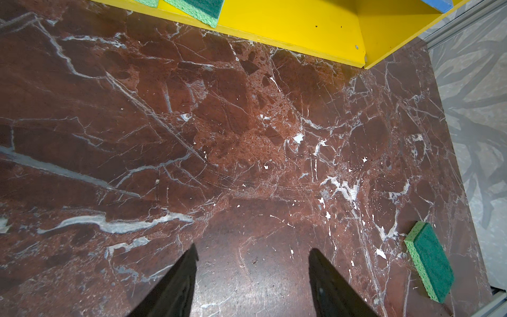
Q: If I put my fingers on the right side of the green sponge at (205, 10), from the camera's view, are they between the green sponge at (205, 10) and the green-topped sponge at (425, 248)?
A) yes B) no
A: A
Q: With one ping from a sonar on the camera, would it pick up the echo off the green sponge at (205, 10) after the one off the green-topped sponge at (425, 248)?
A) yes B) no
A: B
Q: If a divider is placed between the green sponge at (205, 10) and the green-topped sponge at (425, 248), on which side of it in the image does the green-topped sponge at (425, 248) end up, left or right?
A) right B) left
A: A
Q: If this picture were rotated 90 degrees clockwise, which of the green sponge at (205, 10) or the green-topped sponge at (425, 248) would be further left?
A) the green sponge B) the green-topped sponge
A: B
